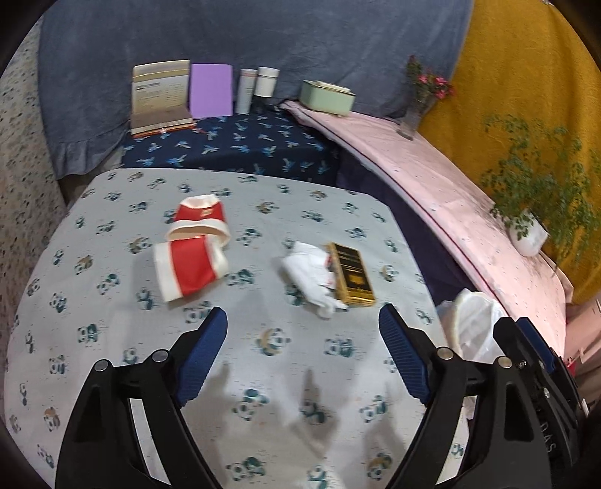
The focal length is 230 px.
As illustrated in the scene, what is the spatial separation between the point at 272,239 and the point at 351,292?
0.140 metres

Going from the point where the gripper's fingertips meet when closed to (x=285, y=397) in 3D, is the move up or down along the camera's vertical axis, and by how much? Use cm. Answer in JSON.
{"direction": "down", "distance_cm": 12.3}

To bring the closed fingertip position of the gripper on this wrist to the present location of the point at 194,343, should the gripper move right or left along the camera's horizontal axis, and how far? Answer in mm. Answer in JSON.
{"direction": "left", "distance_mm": 42}

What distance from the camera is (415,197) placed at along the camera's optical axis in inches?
19.96

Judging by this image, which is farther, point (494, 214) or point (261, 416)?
point (494, 214)

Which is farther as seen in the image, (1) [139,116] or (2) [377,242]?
(1) [139,116]

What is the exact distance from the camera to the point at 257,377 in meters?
0.207

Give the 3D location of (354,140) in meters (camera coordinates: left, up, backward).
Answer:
(-0.161, 0.312, -0.638)

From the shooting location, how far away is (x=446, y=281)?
0.586 meters

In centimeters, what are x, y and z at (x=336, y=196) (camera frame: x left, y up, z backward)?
(-7.3, 10.0, -47.1)

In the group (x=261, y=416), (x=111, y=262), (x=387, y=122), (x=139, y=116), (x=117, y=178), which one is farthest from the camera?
(x=387, y=122)

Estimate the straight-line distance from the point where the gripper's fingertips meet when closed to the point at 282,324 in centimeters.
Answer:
14.0

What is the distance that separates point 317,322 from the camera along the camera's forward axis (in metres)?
0.270

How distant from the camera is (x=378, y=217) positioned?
0.464 meters

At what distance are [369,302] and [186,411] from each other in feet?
0.845

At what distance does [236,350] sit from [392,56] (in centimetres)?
125.8

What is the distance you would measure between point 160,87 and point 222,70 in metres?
0.245

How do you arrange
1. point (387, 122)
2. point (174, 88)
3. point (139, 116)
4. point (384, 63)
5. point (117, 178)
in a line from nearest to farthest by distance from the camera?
point (117, 178), point (139, 116), point (174, 88), point (384, 63), point (387, 122)

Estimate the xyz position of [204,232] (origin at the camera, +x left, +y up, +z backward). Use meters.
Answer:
(0.123, 0.014, -0.274)

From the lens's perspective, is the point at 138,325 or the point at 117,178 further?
the point at 117,178

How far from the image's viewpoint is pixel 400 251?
1.329 ft

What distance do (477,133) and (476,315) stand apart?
89.2cm

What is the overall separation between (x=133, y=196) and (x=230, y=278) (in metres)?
0.260

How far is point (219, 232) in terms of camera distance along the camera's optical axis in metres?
0.280

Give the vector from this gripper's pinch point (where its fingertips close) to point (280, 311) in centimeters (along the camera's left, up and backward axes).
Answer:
(2.5, -4.5, -13.7)

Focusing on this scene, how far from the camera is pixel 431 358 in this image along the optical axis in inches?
2.72

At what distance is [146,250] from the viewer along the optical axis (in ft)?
0.890
